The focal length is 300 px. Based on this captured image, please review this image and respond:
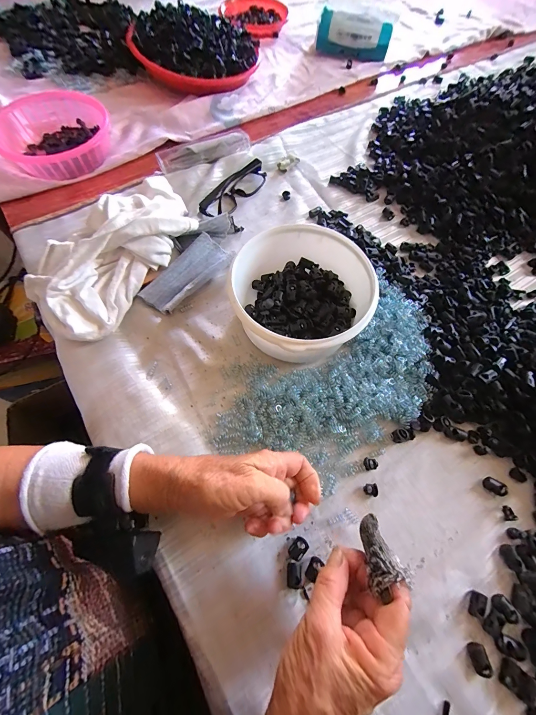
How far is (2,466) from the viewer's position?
0.245 meters

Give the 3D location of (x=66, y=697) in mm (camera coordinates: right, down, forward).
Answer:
(-146, 247, 216)

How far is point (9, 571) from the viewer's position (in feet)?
0.717

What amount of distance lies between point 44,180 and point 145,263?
0.282 metres

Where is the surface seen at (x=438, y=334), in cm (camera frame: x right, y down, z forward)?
(20.2, -2.7, 35.2)

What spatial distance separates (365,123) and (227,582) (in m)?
0.745

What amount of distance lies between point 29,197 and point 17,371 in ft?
1.277

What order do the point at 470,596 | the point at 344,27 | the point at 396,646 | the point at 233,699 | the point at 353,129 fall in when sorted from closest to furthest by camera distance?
the point at 396,646, the point at 233,699, the point at 470,596, the point at 353,129, the point at 344,27

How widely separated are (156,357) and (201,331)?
0.063 metres

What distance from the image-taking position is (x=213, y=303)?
0.399 meters

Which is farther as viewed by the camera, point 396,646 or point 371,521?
point 371,521

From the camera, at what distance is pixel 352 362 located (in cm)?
35.3

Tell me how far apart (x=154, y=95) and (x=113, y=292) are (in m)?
0.536

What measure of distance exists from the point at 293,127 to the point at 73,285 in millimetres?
486

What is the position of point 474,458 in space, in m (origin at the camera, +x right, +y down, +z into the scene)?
(0.226, 0.111, 0.327)

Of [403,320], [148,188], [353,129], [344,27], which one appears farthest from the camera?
[344,27]

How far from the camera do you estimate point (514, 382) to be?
1.066ft

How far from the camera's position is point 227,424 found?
1.086 feet

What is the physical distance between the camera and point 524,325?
37.5 cm

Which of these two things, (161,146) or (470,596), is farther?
(161,146)

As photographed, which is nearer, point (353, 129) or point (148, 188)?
point (148, 188)

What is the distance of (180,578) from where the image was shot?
0.900 ft

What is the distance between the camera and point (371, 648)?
0.623 feet
